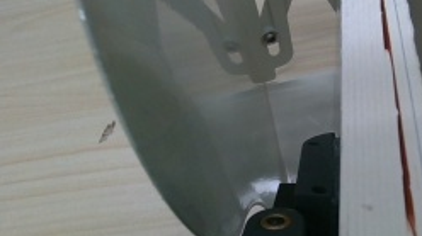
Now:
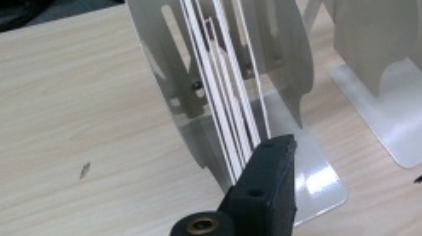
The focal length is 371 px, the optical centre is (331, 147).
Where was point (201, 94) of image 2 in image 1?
[275, 51]
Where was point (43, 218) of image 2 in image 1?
[45, 188]
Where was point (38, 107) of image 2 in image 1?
[73, 34]
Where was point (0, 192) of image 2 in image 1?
[6, 141]
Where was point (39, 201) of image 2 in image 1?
[46, 163]
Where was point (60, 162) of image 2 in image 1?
[82, 113]
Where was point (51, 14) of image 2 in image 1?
out of view
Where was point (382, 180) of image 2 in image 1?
out of view
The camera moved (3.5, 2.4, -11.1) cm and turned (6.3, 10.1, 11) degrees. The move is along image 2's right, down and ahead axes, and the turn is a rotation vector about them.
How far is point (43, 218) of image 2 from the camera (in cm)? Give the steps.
Same point in image 1: (45, 188)
Lens distortion: small
Corrected for the turn = (45, 188) rotated by (-6.3, -10.1, -11) degrees = (-67, 314)
Shift in x = -67 - 43 = -110 px
Pixels from centre = -67 - 331 = -398 px
Depth = (focal length × move right - pixels from centre × move ahead) / shift = (371 × 3.5 - (-398) × (-11.1)) / (-110) = (1298.5 - 4417.8) / (-110) = -3119.3 / (-110) = 28.4 cm
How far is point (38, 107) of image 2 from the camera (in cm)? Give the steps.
Same point in image 1: (73, 34)
Lens distortion: too large to triangulate
Depth ≈ 34.4 cm
